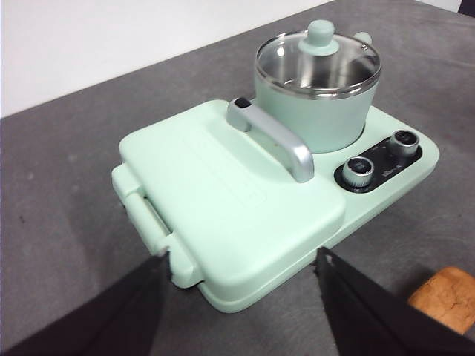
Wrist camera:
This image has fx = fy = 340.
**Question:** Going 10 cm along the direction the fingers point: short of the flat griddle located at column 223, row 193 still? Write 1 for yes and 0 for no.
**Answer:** 1

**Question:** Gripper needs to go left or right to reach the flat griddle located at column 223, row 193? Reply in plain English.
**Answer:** Left for the flat griddle located at column 223, row 193.

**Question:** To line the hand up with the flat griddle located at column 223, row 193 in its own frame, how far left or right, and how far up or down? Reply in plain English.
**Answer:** Go 2.1 cm left and 6.7 cm down.

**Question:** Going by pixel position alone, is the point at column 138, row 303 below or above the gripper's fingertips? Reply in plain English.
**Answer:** The point at column 138, row 303 appears below the gripper's fingertips in the photo.

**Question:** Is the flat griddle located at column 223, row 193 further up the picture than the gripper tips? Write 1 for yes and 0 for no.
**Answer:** 1.

